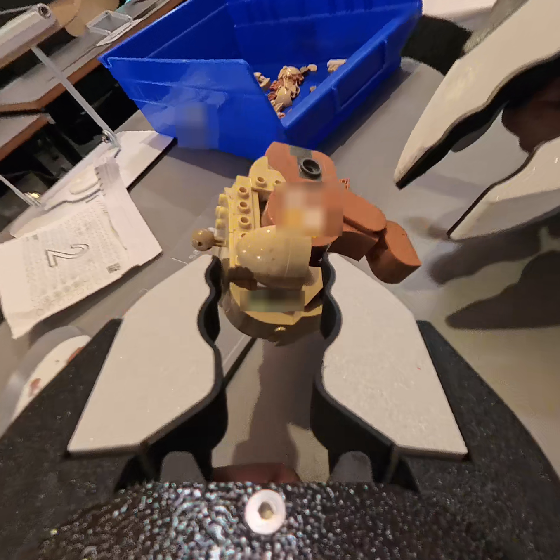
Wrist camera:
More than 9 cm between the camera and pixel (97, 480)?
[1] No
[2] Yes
1
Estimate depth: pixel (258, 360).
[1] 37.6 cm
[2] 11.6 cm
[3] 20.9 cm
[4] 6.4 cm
3
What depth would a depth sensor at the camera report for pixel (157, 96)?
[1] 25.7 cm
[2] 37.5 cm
2
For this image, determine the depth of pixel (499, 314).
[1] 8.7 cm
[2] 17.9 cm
2
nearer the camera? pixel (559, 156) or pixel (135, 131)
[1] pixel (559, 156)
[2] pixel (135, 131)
1
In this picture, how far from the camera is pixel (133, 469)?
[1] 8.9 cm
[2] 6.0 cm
2
